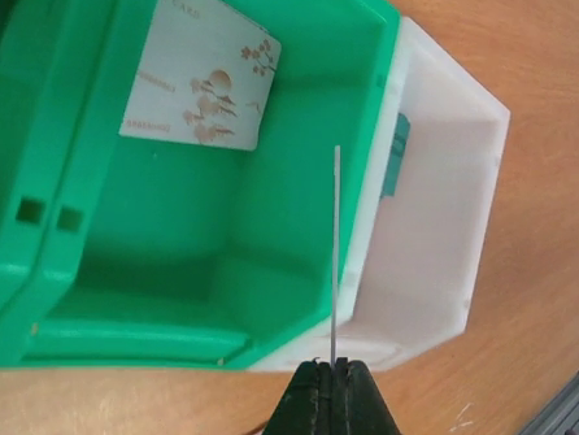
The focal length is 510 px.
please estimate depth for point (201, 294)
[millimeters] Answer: 264 mm
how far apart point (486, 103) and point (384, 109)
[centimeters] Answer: 9.5 cm
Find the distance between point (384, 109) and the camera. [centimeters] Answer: 22.5 cm
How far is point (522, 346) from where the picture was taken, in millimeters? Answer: 553 mm
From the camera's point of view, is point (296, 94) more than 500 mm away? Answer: No
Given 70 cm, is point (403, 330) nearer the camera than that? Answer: Yes
